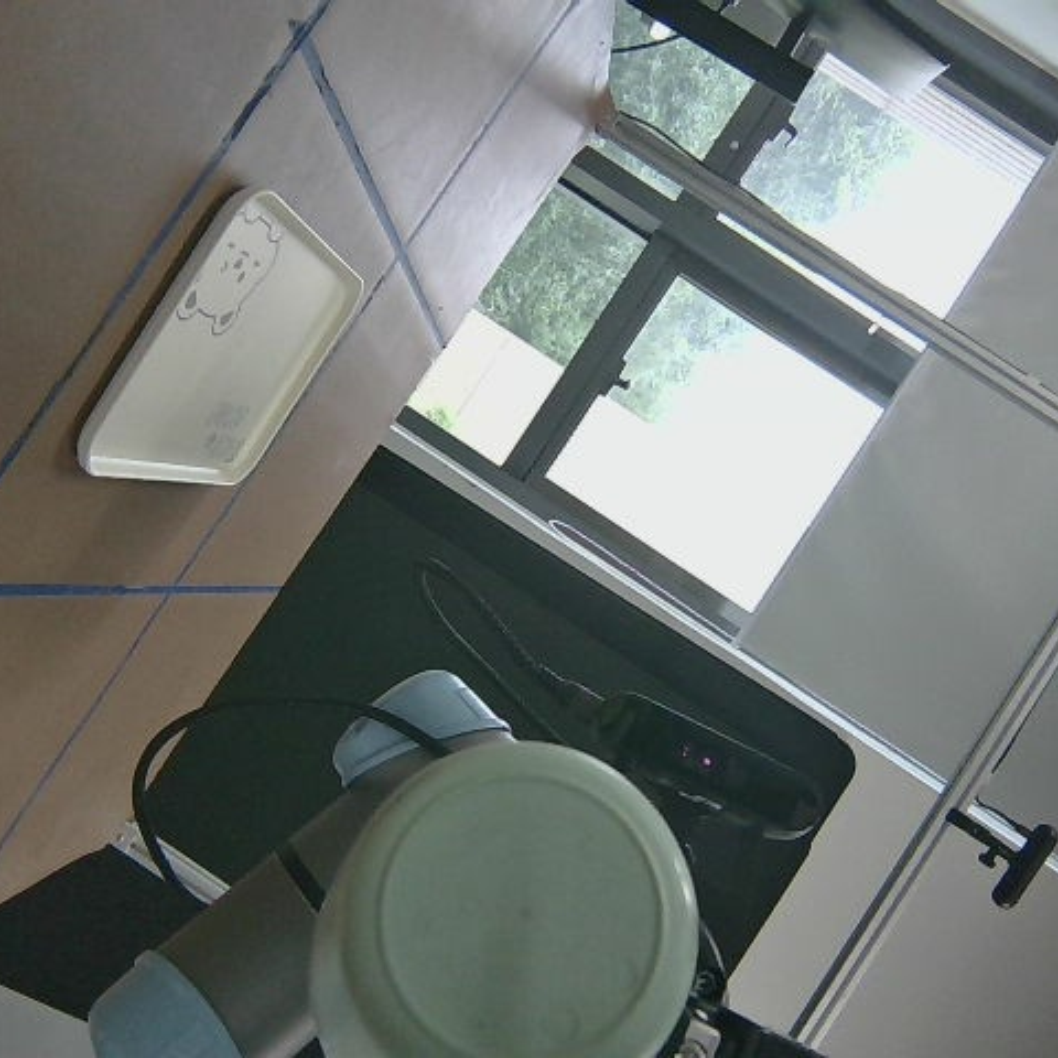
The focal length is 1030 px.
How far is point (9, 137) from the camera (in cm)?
44.7
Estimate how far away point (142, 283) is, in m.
0.615
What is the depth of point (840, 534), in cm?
261.5
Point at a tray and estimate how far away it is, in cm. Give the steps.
Position in the image: (256, 307)
Edge pixels: (148, 479), (308, 228)
Size in pixels = sqrt((308 - 148)^2 + (479 - 228)^2) = 298 px
Actual size: about 22.3 cm
Depth = focal length * actual size / size in pixels = 1030 * 22.3 / 298 = 77.1 cm
